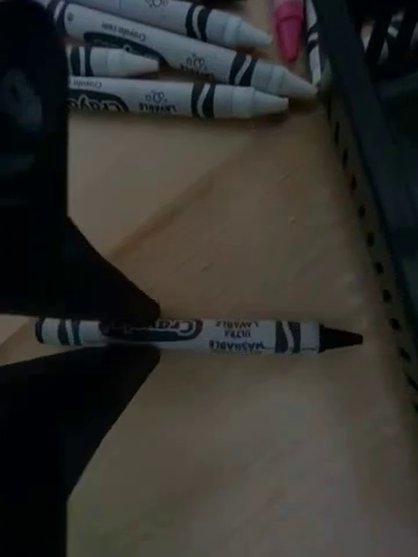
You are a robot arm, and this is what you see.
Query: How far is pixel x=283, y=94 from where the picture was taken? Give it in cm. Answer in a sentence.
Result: It's 10.5 centimetres away.
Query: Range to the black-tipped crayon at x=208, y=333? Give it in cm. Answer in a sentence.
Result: I'd estimate 9.8 centimetres.
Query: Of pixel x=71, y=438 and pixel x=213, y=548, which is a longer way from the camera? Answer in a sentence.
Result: I'd go with pixel x=213, y=548.
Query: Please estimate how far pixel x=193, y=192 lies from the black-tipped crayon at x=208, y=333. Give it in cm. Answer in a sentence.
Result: I'd say 4.0 centimetres.
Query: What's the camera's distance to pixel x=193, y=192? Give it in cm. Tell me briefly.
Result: About 10.8 centimetres.
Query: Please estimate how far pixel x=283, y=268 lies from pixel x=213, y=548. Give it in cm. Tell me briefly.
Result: Best guess: 7.7 centimetres.
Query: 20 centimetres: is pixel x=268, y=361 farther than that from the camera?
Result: No.
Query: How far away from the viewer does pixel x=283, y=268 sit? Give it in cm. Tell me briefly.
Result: 10.2 centimetres from the camera.
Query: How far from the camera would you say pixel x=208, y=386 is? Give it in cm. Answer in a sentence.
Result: The camera is 10.1 centimetres from pixel x=208, y=386.
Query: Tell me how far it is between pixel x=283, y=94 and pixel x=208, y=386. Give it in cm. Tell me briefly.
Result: Somewhere around 8.2 centimetres.
